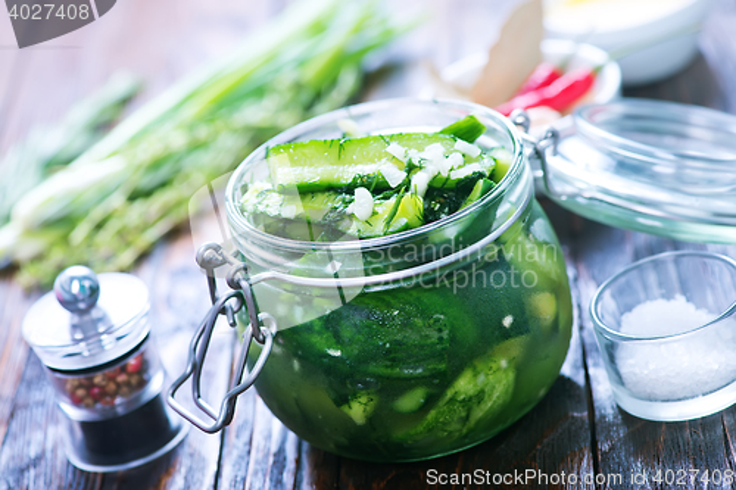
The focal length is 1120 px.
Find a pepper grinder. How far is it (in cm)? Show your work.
Pixel: (103, 370)
Edges: (72, 267), (133, 467)
Size in the image = √((133 − 72)² + (467 − 267)²) = 209 px
True size ≈ 7.7 cm
Distance from the camera = focal length × true size ÷ size in the image = 1120 × 7.7 ÷ 209 = 41.3 cm
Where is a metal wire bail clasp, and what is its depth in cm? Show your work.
Pixel: (205, 337)
Edges: (209, 431), (236, 259)
Size in the image = √((236 − 209)² + (431 − 259)²) = 174 px
True size ≈ 5.7 cm
Distance from the camera = focal length × true size ÷ size in the image = 1120 × 5.7 ÷ 174 = 36.7 cm
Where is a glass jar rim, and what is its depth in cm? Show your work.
Pixel: (387, 239)
Edges: (225, 206), (520, 144)
Size in the image = √((520 − 225)² + (206 − 144)²) = 301 px
True size ≈ 10.0 cm
Distance from the camera = focal length × true size ÷ size in the image = 1120 × 10.0 ÷ 301 = 37.2 cm
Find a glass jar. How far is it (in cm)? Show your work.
Pixel: (402, 309)
Edges: (170, 392), (561, 253)
Size in the image = √((561 − 170)² + (392 − 253)²) = 415 px
True size ≈ 13.5 cm
Distance from the camera = focal length × true size ÷ size in the image = 1120 × 13.5 ÷ 415 = 36.4 cm
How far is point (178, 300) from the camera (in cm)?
50.7
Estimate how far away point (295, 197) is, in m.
0.370
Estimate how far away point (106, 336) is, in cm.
40.0
